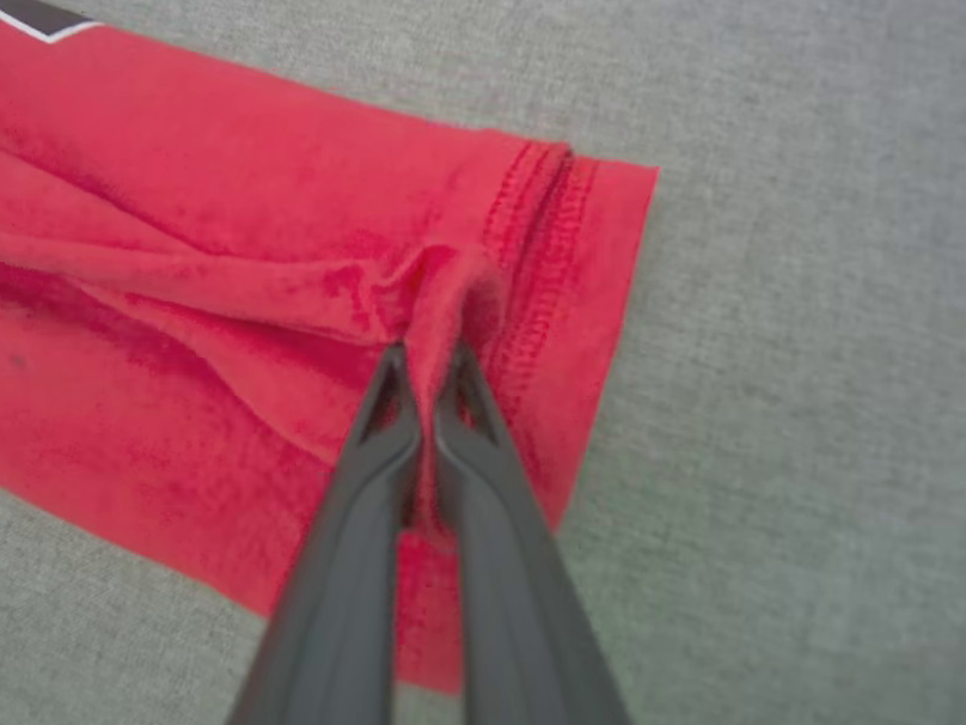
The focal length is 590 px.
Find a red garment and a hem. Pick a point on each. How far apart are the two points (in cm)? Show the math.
Red garment: at (139, 257), depth ≈ 13.5 cm
Hem: at (569, 257), depth ≈ 11.5 cm
Difference in the image plane ≈ 9.4 cm
Depth difference = 13.5 - 11.5 = 2.0 cm
Straight-line distance = √(difference in the image plane² + depth difference²) = √(9.4² + 2.0²) = 9.6 cm
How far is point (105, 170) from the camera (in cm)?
14.6
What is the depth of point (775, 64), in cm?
14.3
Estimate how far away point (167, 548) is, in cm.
13.4
